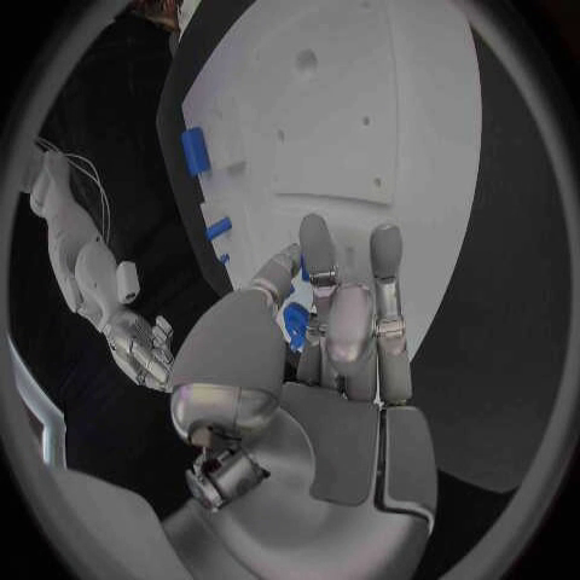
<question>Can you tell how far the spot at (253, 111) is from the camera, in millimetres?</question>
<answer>Approximately 107 millimetres</answer>
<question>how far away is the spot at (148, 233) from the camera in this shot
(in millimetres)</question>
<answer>Approximately 715 millimetres</answer>
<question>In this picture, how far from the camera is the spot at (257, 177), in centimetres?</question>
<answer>Approximately 14.3 centimetres</answer>
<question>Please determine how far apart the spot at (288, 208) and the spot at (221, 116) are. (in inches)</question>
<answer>Approximately 4.5 inches</answer>
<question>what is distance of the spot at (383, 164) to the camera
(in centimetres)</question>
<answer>Approximately 7.3 centimetres</answer>
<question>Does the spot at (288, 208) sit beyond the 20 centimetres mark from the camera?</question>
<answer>No</answer>
